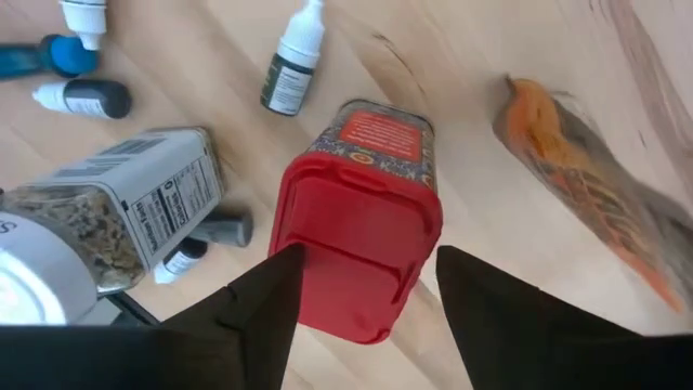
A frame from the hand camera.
Q: Does the white lid lie within pixel columns width / 2 to width?
A: No
Q: Is the white lid closer to the image's left edge than to its right edge?
A: Yes
